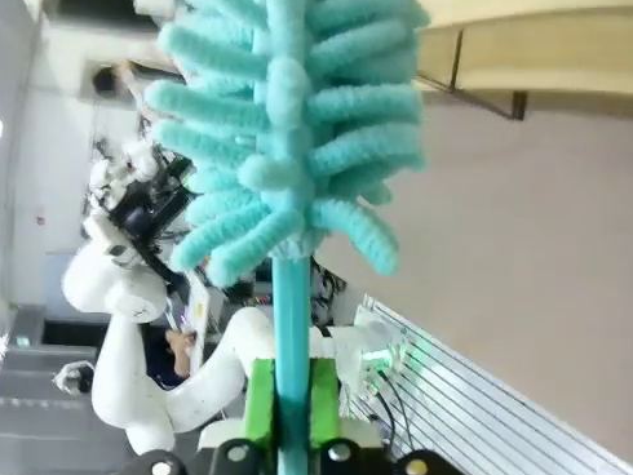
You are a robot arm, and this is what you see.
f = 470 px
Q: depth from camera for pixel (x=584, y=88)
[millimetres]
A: Seen from the camera, pixel (x=584, y=88) lies at a depth of 442 mm.
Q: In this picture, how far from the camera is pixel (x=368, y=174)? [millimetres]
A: From the viewpoint of this photo, pixel (x=368, y=174) is 110 mm away.
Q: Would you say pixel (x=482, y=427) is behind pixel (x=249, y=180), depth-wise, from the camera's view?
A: yes
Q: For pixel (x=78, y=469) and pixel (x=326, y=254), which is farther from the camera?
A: Comparing how far pixel (x=78, y=469) and pixel (x=326, y=254) are from the camera, the farther is pixel (x=78, y=469).
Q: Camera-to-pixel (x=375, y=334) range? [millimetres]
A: The camera is separated from pixel (x=375, y=334) by 1169 mm.
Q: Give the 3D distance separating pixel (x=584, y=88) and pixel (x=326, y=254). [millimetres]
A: The straight-line distance between pixel (x=584, y=88) and pixel (x=326, y=254) is 863 mm.
